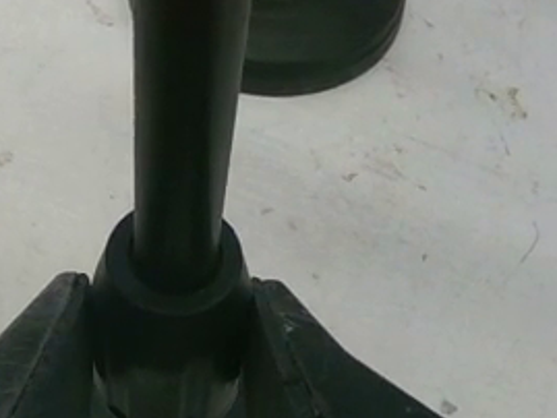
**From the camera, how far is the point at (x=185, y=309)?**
About 122 millimeters from the camera.

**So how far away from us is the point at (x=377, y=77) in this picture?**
Roughly 349 millimeters.

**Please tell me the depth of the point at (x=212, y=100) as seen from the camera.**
Looks like 95 millimeters.

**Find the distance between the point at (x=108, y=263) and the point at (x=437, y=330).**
I'd say 189 millimeters.

